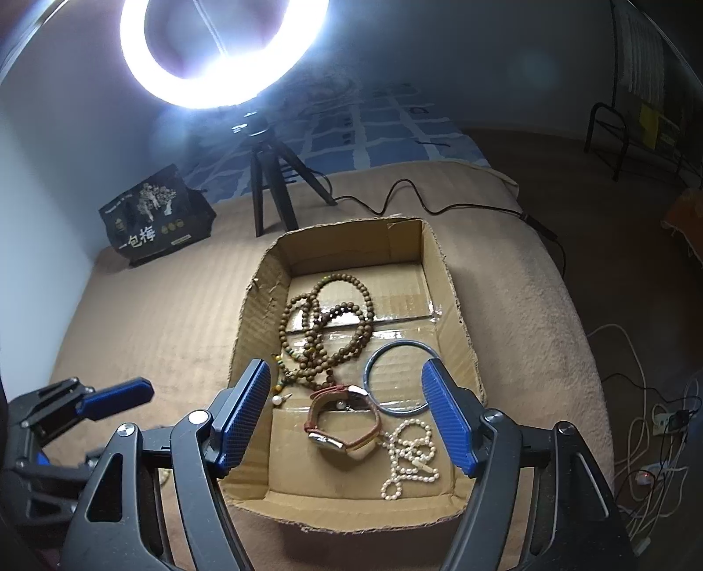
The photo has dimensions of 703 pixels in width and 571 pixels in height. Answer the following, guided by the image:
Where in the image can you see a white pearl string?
(410,457)

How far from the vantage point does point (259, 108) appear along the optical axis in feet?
0.79

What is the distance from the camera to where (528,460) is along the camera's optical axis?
0.06m

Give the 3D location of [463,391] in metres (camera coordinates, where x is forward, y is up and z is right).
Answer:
(0.088, -0.037, 0.043)

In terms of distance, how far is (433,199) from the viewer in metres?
0.37

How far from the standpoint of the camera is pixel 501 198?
35.1cm

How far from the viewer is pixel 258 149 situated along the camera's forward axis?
0.27 metres

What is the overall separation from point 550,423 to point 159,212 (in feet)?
2.03

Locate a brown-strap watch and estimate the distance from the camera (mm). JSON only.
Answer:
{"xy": [345, 424], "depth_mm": 205}

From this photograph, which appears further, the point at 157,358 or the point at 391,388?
the point at 157,358

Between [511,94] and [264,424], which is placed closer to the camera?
[264,424]

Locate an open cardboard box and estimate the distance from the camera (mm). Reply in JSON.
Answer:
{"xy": [259, 302], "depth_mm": 253}

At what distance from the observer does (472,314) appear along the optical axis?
0.811ft

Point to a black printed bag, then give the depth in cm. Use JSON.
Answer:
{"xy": [154, 220], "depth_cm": 39.5}

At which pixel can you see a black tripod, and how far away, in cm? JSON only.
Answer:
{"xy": [280, 189], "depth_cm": 29.7}

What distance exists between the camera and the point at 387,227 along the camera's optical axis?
26.8cm

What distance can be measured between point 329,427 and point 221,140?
1129mm

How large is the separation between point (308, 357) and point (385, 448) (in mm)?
106

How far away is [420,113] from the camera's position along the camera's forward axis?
0.69 m

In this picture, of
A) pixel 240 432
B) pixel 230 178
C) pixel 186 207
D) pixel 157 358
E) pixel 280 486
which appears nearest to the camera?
pixel 240 432

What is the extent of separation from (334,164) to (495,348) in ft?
1.54

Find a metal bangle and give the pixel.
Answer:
(401,380)

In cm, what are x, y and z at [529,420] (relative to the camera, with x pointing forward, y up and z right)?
(17.3, -11.0, 15.7)
